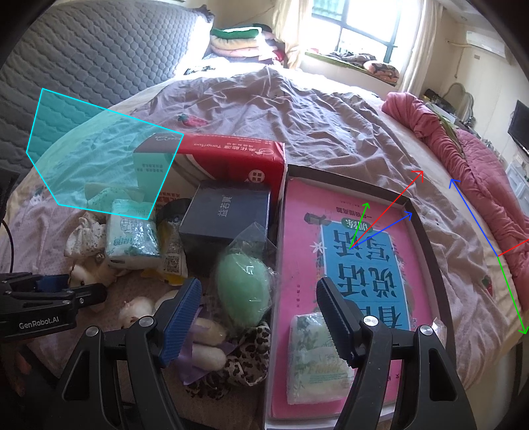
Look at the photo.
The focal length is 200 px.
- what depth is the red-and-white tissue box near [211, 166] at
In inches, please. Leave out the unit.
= 7.8
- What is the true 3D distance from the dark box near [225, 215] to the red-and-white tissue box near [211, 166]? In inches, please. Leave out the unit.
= 2.5
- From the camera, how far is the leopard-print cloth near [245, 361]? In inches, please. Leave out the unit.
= 5.0
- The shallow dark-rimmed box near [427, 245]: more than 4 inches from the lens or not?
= yep
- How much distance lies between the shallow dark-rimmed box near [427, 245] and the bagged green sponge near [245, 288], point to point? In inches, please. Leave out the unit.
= 10.6
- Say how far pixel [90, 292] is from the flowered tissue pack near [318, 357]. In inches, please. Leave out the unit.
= 7.9
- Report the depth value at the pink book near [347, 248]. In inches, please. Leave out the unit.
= 9.1
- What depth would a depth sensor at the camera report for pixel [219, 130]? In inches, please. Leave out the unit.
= 15.5
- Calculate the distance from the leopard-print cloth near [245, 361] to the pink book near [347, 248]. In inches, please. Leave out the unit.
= 6.8
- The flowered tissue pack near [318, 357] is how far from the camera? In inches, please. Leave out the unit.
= 5.0
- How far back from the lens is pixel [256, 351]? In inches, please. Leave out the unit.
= 5.0
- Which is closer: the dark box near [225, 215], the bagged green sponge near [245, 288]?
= bagged green sponge
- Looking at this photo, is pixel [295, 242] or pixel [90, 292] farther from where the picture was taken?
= pixel [295, 242]
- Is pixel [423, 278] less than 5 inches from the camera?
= nope
